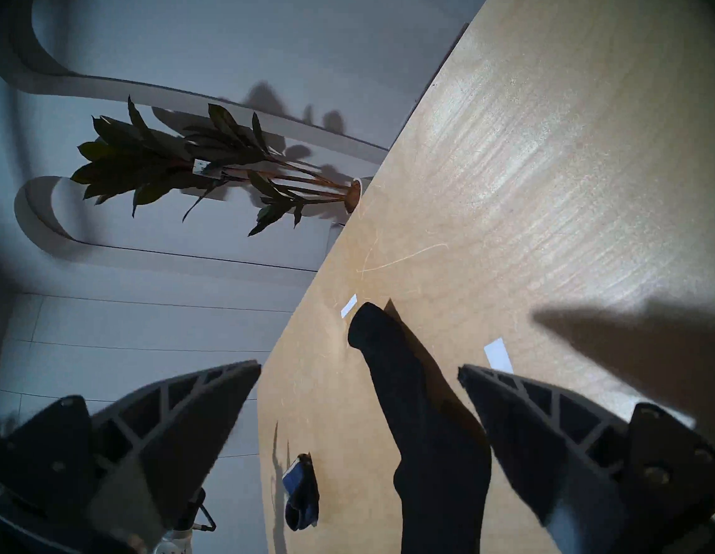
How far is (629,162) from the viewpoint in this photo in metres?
0.116

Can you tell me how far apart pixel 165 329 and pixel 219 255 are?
74.6 centimetres

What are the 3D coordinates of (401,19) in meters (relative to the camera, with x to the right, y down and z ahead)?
(0.203, -1.184, 1.253)

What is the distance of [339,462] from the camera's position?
0.348 meters

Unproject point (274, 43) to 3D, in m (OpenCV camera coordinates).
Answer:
(-0.377, -1.063, 1.264)

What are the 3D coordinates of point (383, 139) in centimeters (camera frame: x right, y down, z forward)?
(15.6, -82.2, 178.5)

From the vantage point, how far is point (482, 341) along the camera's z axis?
0.185 m

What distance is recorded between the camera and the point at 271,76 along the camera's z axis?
4.557ft

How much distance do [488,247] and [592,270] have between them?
6.5 cm

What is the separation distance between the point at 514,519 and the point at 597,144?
203 millimetres

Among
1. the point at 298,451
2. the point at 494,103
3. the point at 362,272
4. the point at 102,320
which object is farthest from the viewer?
the point at 102,320

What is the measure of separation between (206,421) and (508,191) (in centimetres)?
18.9

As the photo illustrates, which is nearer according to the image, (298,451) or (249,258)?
(298,451)

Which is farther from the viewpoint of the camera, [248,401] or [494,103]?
[248,401]

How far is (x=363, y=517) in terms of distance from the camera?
0.942 feet

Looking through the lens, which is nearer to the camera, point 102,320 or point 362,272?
point 362,272

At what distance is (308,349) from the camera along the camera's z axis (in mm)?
480

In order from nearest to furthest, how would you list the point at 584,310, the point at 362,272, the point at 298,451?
the point at 584,310 → the point at 362,272 → the point at 298,451

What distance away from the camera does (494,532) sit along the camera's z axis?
15.4 centimetres

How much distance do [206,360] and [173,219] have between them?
1115 millimetres

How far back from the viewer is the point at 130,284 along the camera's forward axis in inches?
84.33

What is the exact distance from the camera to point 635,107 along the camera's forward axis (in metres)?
0.111

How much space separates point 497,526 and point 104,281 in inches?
108.11
